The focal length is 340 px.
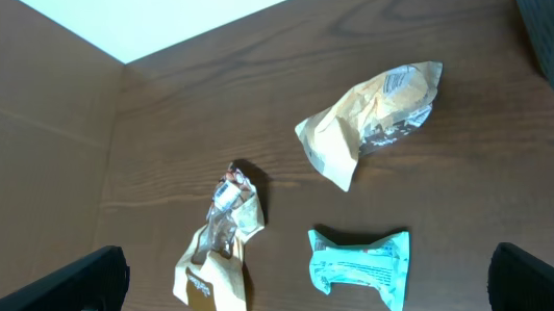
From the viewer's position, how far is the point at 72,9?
0.652 m

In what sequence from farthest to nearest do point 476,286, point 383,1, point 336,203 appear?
1. point 383,1
2. point 336,203
3. point 476,286

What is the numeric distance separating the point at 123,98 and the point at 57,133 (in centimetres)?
16.2

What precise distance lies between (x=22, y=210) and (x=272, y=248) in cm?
44.0

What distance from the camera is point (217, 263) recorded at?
1.523ft

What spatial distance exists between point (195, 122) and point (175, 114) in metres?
0.060

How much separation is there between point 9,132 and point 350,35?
594 millimetres

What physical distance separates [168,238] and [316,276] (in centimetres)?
29.3

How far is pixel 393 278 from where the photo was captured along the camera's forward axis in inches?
14.68

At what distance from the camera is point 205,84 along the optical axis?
0.651 metres

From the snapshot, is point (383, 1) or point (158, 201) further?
point (158, 201)

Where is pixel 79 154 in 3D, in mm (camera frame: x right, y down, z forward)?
(-395, -3, 685)

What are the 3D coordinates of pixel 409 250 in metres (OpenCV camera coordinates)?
(0.157, 0.112, 0.396)

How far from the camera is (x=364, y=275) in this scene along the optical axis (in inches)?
14.73

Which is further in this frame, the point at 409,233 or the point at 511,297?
the point at 409,233

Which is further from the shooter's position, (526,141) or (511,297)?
(526,141)

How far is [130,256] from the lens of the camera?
61.5cm

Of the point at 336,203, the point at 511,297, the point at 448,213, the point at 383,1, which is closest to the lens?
the point at 511,297

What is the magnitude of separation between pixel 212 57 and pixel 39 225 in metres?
0.433

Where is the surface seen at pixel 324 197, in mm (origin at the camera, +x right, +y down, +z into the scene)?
(66, 57, 467)

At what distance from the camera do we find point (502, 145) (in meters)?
0.379

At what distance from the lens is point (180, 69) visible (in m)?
0.702

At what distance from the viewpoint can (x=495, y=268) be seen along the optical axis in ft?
0.290
